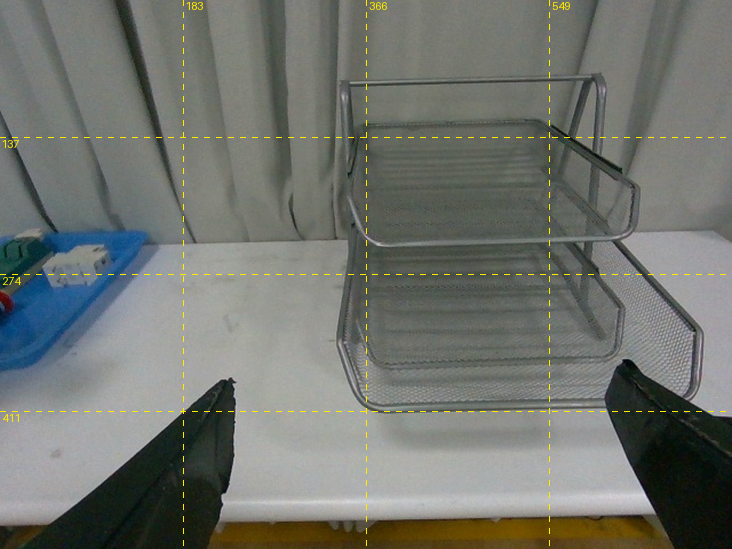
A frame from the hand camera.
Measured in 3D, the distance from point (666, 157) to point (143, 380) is 766 millimeters.
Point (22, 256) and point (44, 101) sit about 226 millimeters from each other.
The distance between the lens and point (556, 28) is 594 millimeters.
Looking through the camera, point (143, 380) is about 490 millimeters away.
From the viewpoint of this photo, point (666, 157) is 669 millimeters away.
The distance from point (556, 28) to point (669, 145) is 244 millimeters.
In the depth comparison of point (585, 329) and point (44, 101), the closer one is point (585, 329).
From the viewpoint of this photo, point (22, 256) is 665 millimeters away.
